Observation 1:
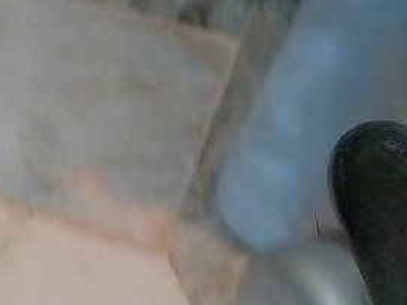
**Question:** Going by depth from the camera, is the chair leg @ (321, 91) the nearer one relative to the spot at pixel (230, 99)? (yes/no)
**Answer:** yes

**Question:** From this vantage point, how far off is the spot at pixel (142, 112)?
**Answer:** I'd say 51.9 cm.

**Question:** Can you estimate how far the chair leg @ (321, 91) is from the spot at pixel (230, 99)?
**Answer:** I get 22.1 cm.

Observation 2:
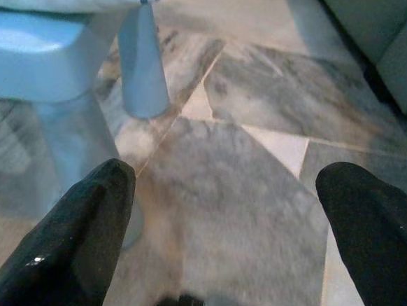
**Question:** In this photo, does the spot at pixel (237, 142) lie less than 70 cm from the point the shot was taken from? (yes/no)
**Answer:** yes

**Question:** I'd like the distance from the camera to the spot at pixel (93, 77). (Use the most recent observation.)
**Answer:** Looks like 21.1 cm.

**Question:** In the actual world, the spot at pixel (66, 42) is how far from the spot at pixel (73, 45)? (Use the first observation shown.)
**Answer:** Around 0.8 cm, point to point.

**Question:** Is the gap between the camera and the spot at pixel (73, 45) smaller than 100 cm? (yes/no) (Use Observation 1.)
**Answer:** yes

